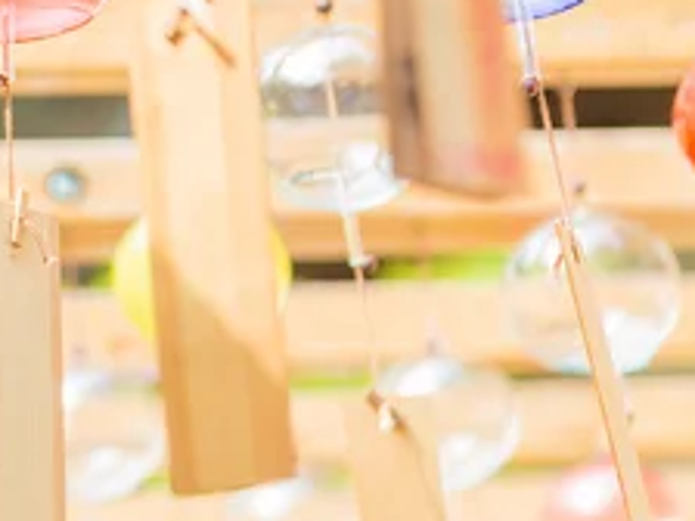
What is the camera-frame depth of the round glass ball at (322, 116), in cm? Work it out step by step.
Edge pixels: (322, 23), (357, 211)
Actual size across the line of sight ≈ 6.9 cm
Size in pixels = √((357 − 322)² + (211 − 23)²) = 191 px
Focal length ≈ 4910 px
Distance = focal length × actual size ÷ size in pixels = 4910 × 6.9 ÷ 191 = 177.4 cm
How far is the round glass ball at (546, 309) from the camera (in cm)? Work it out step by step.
Edge pixels: (503, 287), (681, 287)
Actual size across the line of sight ≈ 7.3 cm
Size in pixels = 681 − 503 = 178 px
Distance = focal length × actual size ÷ size in pixels = 4910 × 7.3 ÷ 178 = 201.4 cm
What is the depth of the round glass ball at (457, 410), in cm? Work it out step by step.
Edge pixels: (411, 358), (491, 476)
Actual size across the line of sight ≈ 6.1 cm
Size in pixels = √((491 − 411)² + (476 − 358)²) = 143 px
Distance = focal length × actual size ÷ size in pixels = 4910 × 6.1 ÷ 143 = 209.4 cm
